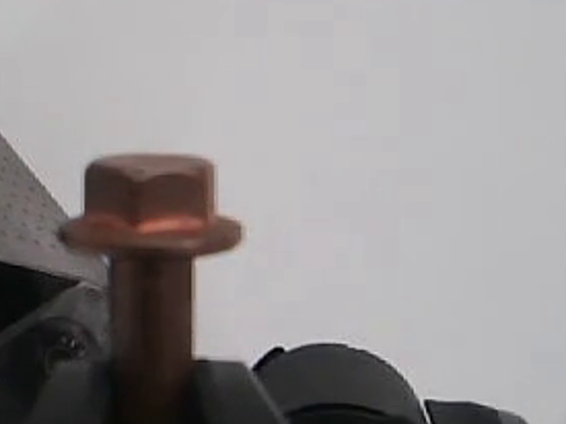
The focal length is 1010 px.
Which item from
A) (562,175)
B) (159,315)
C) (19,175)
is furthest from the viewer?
(19,175)

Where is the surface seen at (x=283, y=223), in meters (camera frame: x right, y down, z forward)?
(0.000, 0.010, 0.893)

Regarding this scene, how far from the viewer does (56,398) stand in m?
0.102

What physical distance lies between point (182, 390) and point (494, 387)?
0.713m

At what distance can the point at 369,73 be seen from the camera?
0.877m

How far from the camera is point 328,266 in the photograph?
2.846 ft

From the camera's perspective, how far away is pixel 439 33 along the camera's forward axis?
85.4 centimetres

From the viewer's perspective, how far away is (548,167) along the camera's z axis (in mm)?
800

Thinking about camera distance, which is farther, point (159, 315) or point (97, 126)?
point (97, 126)

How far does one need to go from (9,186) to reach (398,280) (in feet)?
1.218

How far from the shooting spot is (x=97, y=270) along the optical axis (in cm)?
94.9

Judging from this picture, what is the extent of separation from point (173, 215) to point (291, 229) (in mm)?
787

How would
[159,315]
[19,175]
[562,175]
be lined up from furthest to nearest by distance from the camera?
[19,175]
[562,175]
[159,315]

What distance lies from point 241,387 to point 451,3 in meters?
0.781

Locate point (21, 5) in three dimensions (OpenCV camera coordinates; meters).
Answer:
(-0.280, -0.224, 1.063)

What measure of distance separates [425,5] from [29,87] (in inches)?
16.83

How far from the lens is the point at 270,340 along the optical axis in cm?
88.2

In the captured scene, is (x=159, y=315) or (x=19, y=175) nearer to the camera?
(x=159, y=315)

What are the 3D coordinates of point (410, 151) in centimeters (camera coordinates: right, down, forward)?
(10.2, -5.0, 85.0)

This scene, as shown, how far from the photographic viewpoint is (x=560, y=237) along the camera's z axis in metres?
0.788

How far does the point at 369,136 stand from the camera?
0.869m

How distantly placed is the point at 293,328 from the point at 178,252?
78.0 centimetres

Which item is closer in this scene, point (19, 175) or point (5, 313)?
point (5, 313)
